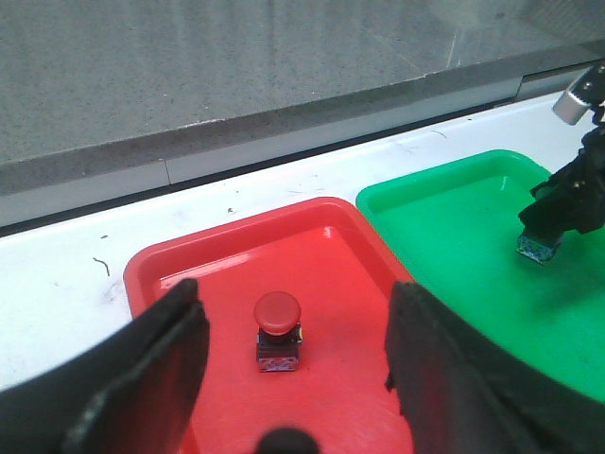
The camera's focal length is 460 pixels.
**The red button — how wide is it in reality? Use centimetres.**
3.7 cm

**How far off is the green tray from whoever took this picture? Use centimetres.**
57.2 cm

